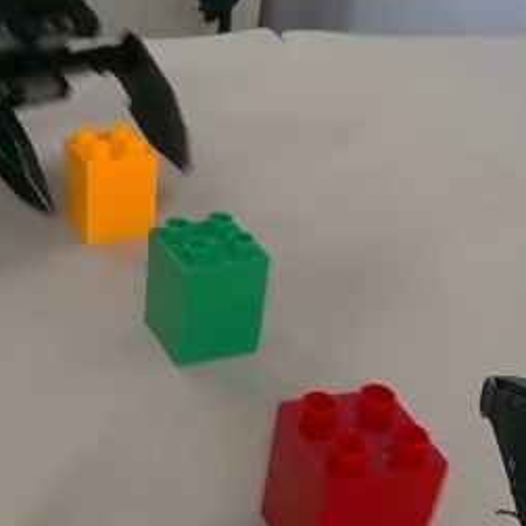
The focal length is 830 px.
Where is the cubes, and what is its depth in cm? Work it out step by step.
Pixel: (207, 289)
Opposite edges: (202, 361), (212, 213)
Apparent size = √((212 − 202)² + (361 − 213)²) = 148 px
True size ≈ 5.0 cm
Distance from the camera = focal length × true size ÷ apparent size = 830 × 5.0 ÷ 148 = 28.0 cm
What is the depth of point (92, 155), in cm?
33.4
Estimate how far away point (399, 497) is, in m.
0.187
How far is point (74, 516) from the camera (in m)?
0.220
